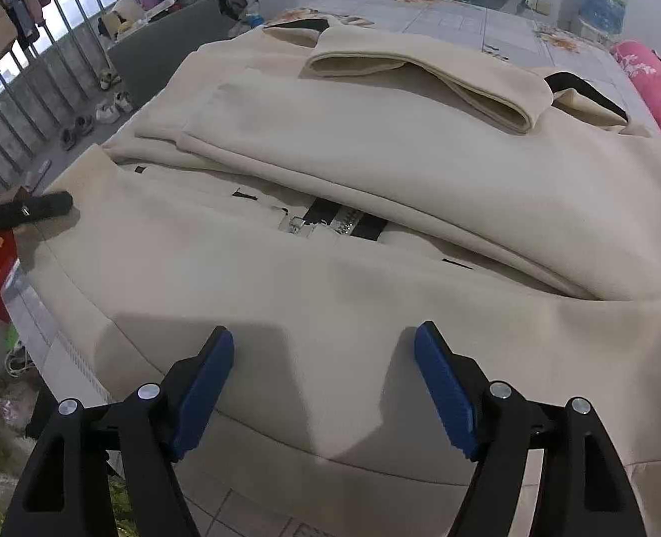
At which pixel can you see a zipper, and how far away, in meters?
(326, 223), 0.158 meters

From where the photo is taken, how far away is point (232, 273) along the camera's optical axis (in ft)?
0.457

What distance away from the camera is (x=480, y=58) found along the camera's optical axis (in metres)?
0.181

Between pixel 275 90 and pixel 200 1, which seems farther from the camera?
pixel 200 1

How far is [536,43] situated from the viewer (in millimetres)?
281

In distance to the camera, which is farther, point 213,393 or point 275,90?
point 275,90

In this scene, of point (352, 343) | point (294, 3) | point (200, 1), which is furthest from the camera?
point (294, 3)

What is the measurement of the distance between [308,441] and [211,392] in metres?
0.040

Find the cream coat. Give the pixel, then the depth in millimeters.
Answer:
(376, 243), 145 millimeters

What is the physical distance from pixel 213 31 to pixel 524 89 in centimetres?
145.3

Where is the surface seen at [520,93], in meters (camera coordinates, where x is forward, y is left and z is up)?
(0.158, -0.134, 0.119)

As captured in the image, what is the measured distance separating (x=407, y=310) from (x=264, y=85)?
19.2 centimetres

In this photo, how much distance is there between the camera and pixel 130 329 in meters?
0.124

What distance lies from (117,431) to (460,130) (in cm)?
21.5

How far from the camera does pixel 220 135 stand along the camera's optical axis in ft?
0.580

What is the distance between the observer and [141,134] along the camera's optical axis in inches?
7.99

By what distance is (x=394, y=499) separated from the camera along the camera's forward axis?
86 millimetres

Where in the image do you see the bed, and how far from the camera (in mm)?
(471,23), 309 mm

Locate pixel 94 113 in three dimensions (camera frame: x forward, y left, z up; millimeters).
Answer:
(1261, 1415, 909)

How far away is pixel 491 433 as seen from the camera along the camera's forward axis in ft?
0.200
